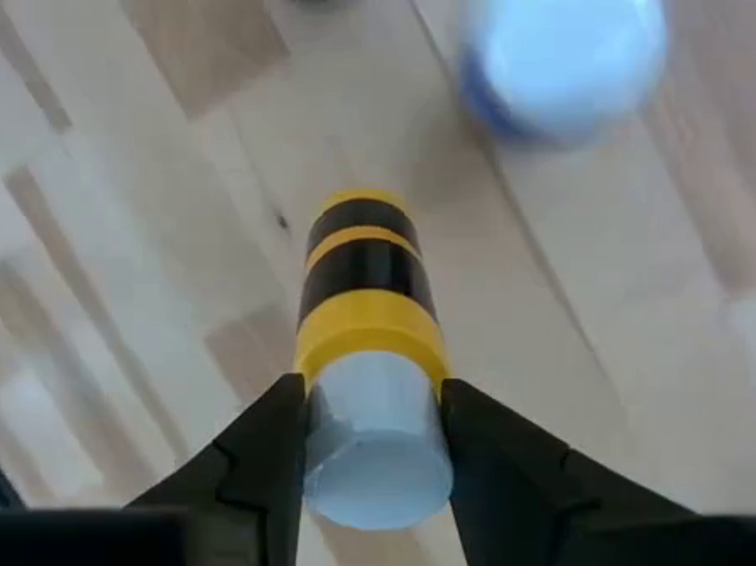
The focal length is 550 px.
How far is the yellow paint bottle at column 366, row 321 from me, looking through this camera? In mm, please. ~101 mm
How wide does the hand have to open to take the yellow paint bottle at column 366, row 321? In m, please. ~0.028 m
